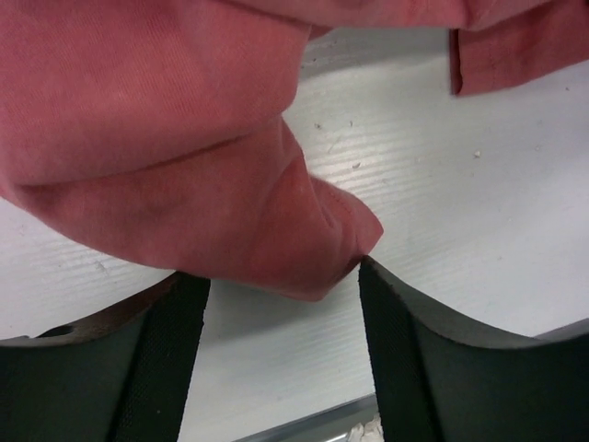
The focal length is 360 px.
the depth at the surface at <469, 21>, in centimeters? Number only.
11.7

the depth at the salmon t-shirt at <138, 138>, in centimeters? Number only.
8.2

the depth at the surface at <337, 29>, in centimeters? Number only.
13.6

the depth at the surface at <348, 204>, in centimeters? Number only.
14.7

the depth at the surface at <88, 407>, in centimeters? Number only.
6.5

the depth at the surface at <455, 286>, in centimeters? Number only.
18.3

